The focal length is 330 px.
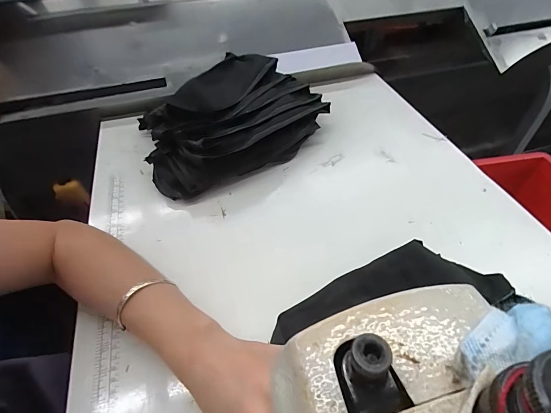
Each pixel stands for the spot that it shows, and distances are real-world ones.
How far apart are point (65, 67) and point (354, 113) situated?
0.68 m

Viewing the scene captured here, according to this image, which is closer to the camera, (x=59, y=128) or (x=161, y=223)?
(x=161, y=223)

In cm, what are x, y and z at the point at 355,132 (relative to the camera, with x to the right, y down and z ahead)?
(12.9, -12.1, 53.2)

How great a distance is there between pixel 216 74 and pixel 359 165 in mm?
295

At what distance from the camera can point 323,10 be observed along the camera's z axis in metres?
1.01

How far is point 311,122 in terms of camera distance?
496mm

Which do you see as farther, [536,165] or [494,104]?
[494,104]

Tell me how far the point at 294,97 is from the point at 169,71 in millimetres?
372

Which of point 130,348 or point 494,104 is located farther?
point 494,104

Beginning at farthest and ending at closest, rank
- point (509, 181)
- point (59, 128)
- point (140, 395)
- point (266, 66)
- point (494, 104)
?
point (494, 104) → point (509, 181) → point (59, 128) → point (266, 66) → point (140, 395)

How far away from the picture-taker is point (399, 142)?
0.50m

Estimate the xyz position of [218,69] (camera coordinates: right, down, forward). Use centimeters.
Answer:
(-10.0, -23.9, 57.1)

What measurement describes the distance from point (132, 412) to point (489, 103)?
200.3cm

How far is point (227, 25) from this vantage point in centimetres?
91.2

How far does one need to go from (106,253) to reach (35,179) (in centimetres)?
76.7

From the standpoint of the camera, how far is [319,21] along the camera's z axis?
1041 mm

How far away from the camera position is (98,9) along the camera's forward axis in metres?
0.91

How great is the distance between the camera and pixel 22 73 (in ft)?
2.55

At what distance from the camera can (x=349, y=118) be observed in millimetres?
562

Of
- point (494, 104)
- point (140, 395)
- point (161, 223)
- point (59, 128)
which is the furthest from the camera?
point (494, 104)

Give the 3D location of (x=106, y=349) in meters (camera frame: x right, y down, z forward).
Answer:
(-0.160, 0.136, 0.311)

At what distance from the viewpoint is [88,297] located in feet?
1.03

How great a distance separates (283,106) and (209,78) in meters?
0.17
